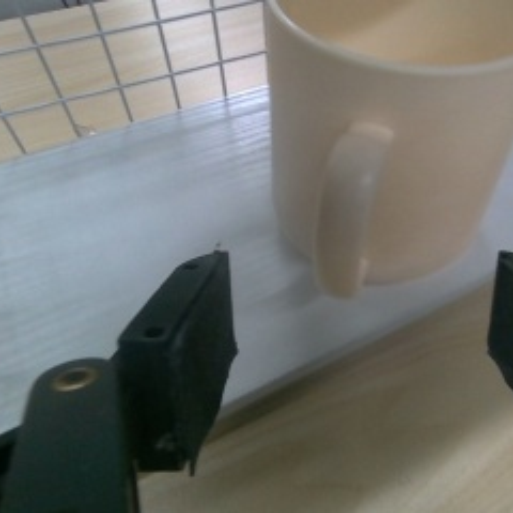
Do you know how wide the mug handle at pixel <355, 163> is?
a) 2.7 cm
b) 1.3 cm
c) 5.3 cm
b) 1.3 cm

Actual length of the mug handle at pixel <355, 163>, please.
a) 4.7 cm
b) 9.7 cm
a) 4.7 cm

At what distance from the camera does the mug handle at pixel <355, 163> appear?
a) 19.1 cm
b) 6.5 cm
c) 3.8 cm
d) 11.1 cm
d) 11.1 cm

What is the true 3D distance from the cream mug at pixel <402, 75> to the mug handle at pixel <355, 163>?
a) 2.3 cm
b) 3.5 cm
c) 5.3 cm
a) 2.3 cm

